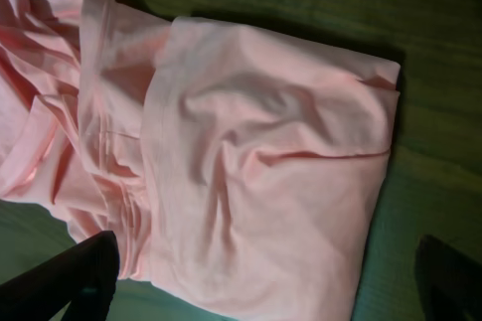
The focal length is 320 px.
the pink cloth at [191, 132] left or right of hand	left
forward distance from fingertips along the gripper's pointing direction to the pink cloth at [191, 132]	12.5 cm
